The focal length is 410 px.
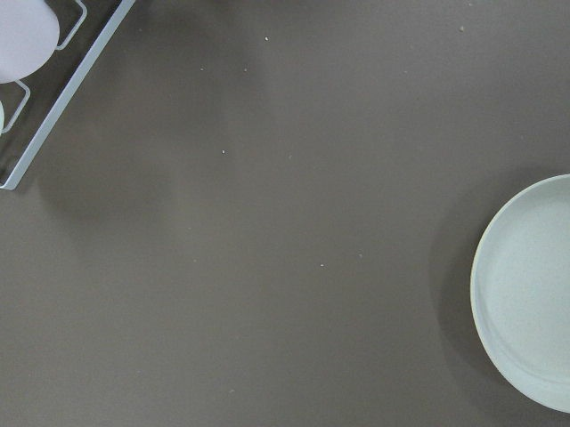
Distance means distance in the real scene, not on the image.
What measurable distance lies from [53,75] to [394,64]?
0.303 metres

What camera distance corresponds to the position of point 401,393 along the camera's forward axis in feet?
1.190

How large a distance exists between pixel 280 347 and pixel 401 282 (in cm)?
12.1

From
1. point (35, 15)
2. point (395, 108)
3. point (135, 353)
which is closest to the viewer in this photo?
point (35, 15)

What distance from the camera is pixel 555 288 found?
0.373 metres

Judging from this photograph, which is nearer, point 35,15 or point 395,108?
point 35,15

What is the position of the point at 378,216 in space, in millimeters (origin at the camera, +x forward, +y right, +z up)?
(372, 83, -1)

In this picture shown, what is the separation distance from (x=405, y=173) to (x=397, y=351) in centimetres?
15.9

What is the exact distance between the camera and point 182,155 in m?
0.368

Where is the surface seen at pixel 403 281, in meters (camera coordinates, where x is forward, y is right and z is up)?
(0.370, 0.106, -0.059)

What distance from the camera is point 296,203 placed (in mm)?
369

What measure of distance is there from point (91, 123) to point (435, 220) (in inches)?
12.57

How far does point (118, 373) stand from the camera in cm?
35.3

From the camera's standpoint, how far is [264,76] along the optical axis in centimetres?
37.6

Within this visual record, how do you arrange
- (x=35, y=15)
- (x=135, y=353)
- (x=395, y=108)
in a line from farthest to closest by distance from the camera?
1. (x=395, y=108)
2. (x=135, y=353)
3. (x=35, y=15)

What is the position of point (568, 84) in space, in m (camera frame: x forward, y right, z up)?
(0.388, 0.267, 0.124)

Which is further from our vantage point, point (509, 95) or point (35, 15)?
point (509, 95)

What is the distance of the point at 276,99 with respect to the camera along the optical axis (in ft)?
1.229

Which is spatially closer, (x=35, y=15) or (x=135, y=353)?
(x=35, y=15)

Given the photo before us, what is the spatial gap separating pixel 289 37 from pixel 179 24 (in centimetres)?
10.0

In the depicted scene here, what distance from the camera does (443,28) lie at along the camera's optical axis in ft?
1.264

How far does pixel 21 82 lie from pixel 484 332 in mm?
455

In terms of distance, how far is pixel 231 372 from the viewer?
0.358 metres
